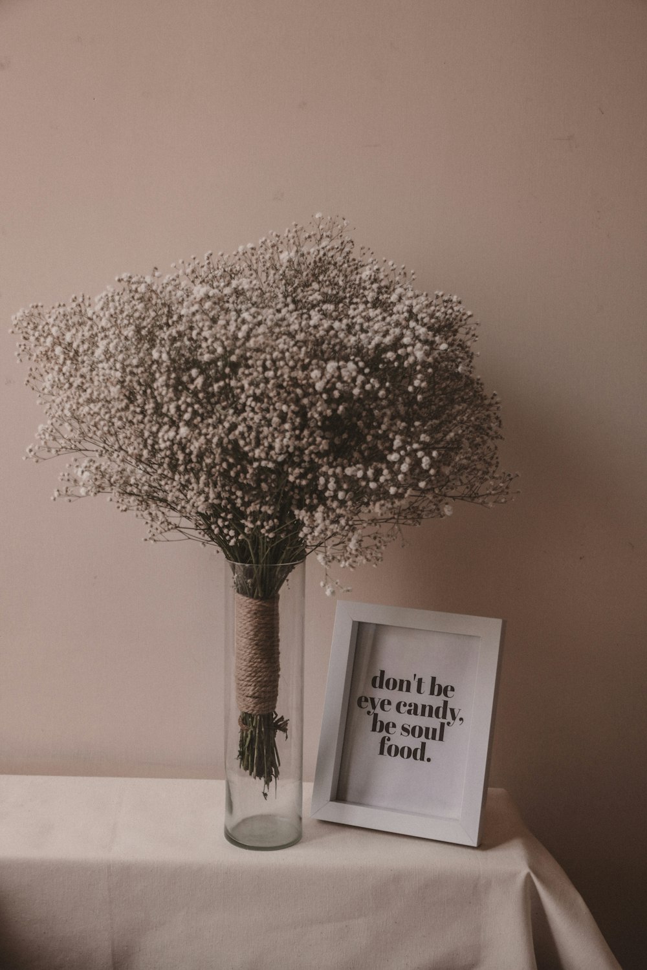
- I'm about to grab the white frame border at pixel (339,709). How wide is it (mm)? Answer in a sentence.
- From the image, the width of the white frame border at pixel (339,709) is estimated at 181 millimetres.
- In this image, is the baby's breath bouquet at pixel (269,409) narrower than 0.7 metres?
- Yes.
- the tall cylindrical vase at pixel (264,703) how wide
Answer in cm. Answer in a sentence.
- The physical width of the tall cylindrical vase at pixel (264,703) comes out to 8.2 centimetres.
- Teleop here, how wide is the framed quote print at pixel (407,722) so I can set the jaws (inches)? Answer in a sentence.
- Edge to edge, the framed quote print at pixel (407,722) spans 7.1 inches.
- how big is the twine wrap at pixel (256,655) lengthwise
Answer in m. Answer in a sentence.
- The longest visible dimension of the twine wrap at pixel (256,655) is 0.119 metres.
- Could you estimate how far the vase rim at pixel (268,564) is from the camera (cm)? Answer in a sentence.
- Looking through the camera, the vase rim at pixel (268,564) is about 112.4 centimetres away.
